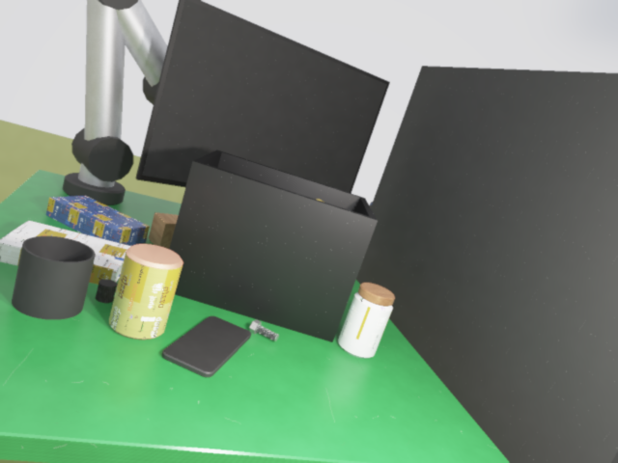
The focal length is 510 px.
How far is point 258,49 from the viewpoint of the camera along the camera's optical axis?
3.489 feet

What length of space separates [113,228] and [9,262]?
199 millimetres

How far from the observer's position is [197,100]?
102.8cm

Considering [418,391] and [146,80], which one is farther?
[146,80]

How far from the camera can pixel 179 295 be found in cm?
82.8

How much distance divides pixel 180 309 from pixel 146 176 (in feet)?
1.178

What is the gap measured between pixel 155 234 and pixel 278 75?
43.7cm

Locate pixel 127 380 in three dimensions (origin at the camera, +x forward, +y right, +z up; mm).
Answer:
(579, -207, -171)

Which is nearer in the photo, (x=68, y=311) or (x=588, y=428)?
(x=68, y=311)

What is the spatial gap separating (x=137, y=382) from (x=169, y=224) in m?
0.450

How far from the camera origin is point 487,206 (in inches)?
40.28

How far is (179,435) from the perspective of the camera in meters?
0.521

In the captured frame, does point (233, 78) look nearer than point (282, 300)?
No

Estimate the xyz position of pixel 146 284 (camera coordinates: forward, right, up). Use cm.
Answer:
(64.1, -20.6, -6.7)

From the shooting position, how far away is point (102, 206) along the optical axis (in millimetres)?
1014

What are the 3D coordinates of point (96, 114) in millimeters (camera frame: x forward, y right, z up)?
(1091, -458, 253)

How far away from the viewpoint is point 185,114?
40.34 inches

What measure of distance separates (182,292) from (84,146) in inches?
19.67

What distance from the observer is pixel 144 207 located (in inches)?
48.18

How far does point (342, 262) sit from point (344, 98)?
578 millimetres

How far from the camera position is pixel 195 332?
28.19 inches

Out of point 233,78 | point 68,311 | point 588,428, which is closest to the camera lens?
point 68,311

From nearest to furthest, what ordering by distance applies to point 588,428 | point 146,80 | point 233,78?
point 588,428 < point 233,78 < point 146,80
